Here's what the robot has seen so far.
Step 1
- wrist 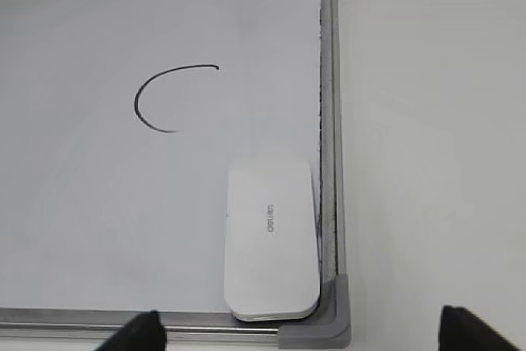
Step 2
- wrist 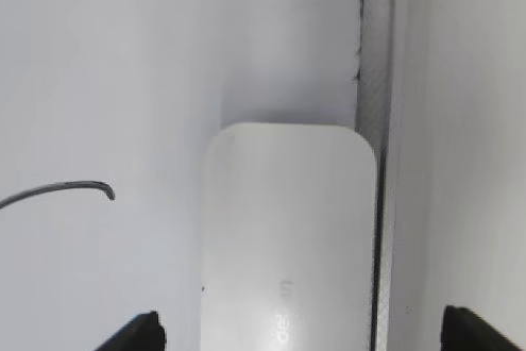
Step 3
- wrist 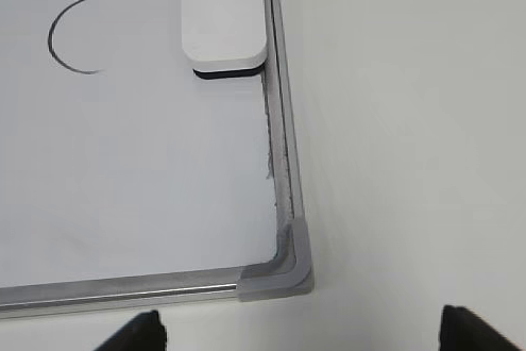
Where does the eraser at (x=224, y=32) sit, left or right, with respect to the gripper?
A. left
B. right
A
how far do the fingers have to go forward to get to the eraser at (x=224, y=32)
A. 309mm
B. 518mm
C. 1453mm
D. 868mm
A
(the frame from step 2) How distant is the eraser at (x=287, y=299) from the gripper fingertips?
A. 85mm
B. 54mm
A
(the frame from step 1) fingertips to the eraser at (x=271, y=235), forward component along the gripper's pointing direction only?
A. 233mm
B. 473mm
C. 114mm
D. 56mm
A
